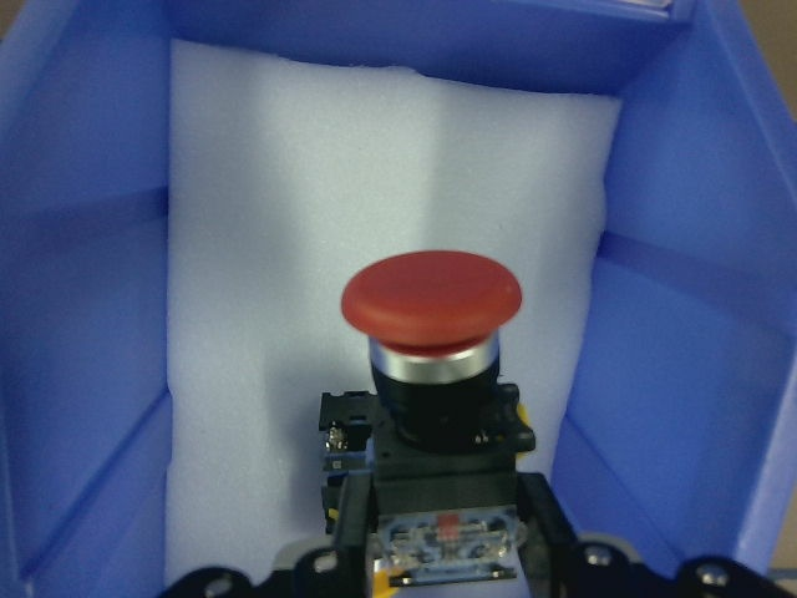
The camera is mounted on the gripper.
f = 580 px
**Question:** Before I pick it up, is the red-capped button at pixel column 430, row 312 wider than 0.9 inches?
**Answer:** yes

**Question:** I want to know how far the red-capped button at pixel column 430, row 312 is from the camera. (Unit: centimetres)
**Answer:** Around 13.5 centimetres.

